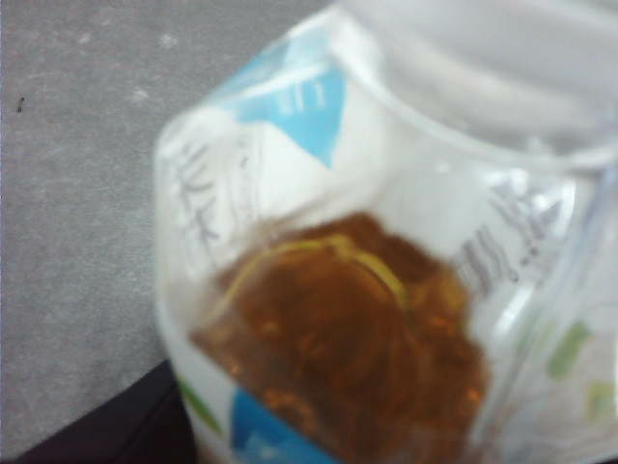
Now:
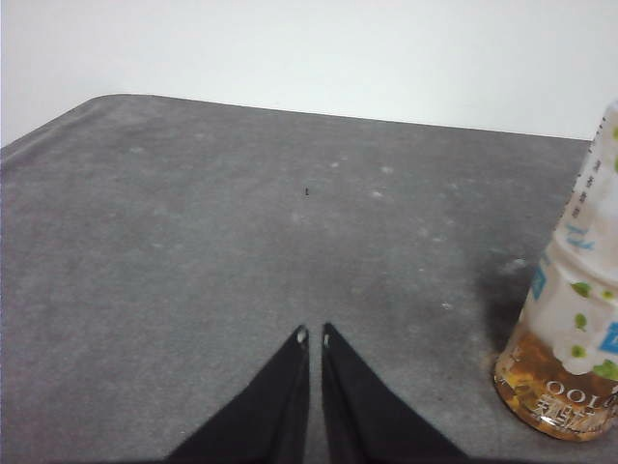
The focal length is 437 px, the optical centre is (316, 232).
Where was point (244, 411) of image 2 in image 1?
on the gripper
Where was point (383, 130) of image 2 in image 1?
out of view
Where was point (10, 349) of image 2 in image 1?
out of view
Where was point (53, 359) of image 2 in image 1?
out of view
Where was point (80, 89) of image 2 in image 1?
out of view
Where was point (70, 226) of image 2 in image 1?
out of view
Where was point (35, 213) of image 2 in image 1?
out of view
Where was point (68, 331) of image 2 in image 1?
out of view
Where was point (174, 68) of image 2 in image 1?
out of view
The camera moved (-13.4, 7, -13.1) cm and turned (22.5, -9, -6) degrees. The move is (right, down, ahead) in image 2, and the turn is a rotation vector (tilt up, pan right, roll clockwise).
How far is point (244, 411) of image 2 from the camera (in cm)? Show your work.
In image 1: it moves with the camera, so can't triangulate
Depth by eye ≈ 7.9 cm
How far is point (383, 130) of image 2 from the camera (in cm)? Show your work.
In image 1: out of view, so can't triangulate
Depth by eye ≈ 67.5 cm
